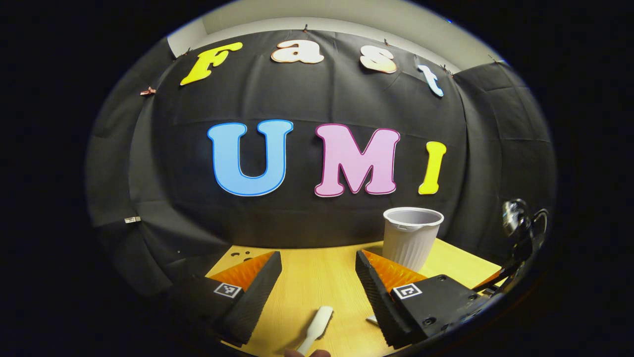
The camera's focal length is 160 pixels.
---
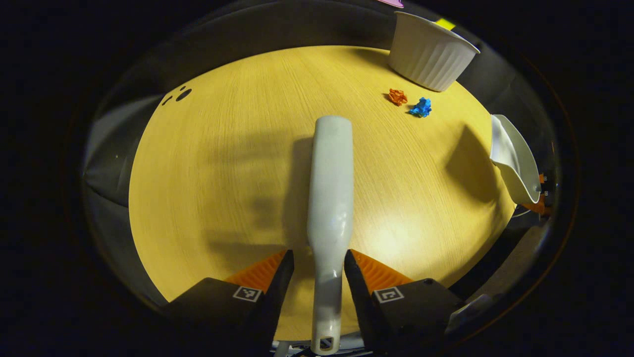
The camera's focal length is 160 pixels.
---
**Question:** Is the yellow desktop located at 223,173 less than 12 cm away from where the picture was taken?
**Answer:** nope

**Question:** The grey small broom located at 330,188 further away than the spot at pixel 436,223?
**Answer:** nope

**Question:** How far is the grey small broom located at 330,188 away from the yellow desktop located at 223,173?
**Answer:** Roughly 13.4 cm in a straight line.

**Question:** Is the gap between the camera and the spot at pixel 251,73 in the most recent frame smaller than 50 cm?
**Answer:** yep

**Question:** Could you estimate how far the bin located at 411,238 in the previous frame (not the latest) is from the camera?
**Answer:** I'd say 37.1 cm.

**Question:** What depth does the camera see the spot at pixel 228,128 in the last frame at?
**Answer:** Depth: 18.9 cm.

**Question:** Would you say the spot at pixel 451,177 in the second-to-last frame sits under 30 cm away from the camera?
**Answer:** nope

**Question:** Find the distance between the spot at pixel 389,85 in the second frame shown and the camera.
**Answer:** Roughly 23.3 cm.

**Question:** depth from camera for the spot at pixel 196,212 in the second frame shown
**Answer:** Depth: 15.3 cm.

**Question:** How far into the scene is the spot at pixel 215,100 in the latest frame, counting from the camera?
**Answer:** Maybe 20.9 cm.

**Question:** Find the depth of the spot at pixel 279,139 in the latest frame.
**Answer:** Depth: 18.4 cm.

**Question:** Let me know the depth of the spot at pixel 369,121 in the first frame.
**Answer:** It's 51.9 cm away.

